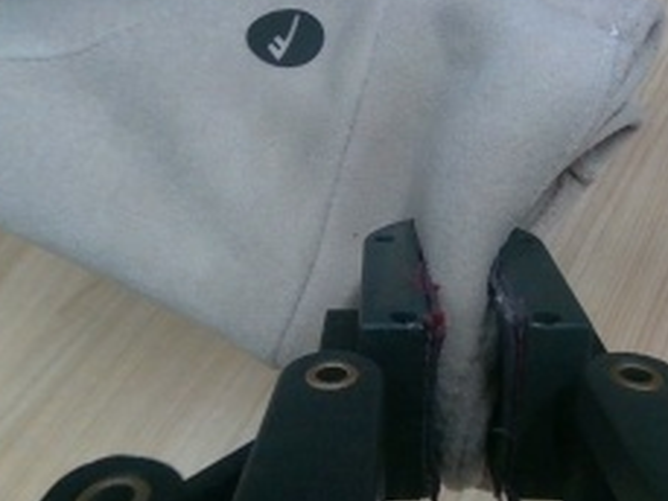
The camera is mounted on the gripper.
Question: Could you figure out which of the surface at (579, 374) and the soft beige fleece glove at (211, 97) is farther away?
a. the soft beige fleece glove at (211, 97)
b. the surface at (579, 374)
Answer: a

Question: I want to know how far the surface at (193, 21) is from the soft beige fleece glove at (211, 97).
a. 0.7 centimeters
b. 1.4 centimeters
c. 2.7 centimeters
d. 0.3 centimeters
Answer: c

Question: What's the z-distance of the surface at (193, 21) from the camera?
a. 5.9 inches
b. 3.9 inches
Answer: a

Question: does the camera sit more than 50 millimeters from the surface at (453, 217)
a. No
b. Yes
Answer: b

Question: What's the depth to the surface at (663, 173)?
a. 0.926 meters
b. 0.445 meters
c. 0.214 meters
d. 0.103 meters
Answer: c

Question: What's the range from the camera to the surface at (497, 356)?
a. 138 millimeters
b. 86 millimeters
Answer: b

